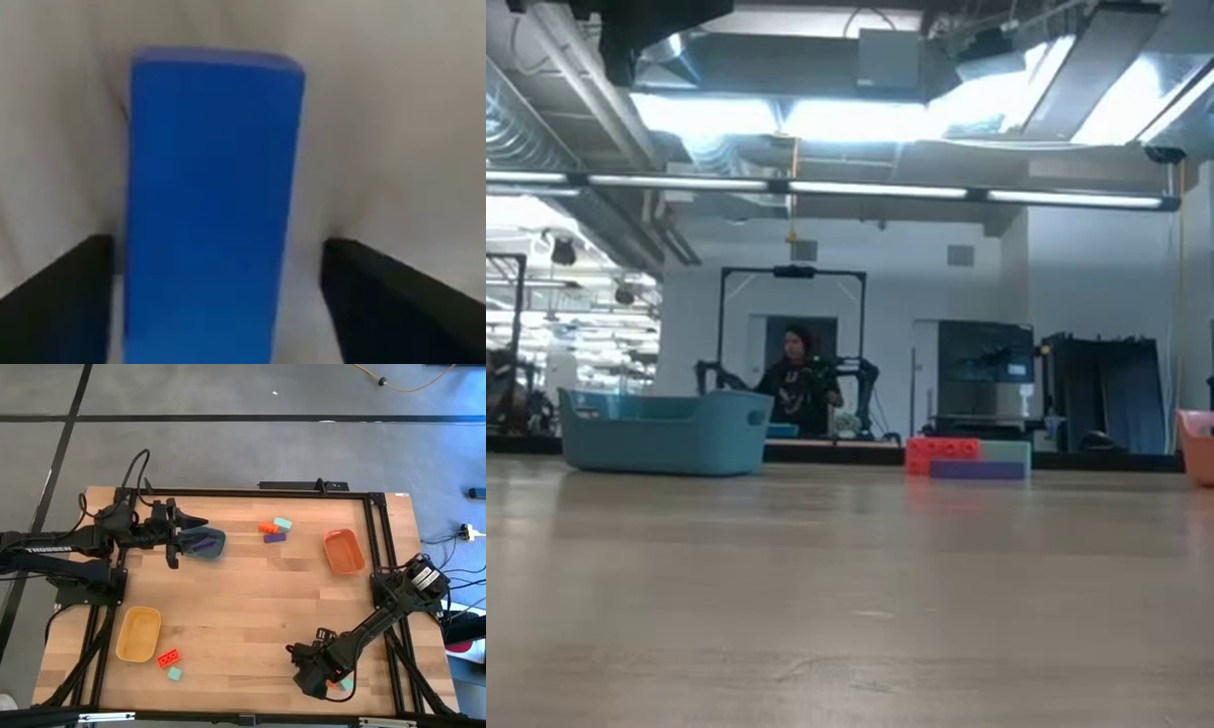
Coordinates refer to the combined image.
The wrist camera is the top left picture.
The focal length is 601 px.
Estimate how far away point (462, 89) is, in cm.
9.3
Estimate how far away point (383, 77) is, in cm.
9.3
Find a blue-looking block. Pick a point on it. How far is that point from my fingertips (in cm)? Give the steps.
Where the fingertips would meet: at (233, 261), depth ≈ 10.9 cm
Blue-looking block: at (214, 147), depth ≈ 8.6 cm
Forward = object depth - fingertip depth = 8.6 - 10.9 = -2.3 cm
Right of the fingertips ≈ -0.5 cm
Down from the fingertips ≈ -2.0 cm
Straight-line distance = √(forward² + right² + down²) = √((-2.3)² + (-0.5)² + (-2.0)²) = 3.1 cm
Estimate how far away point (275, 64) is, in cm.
8.5
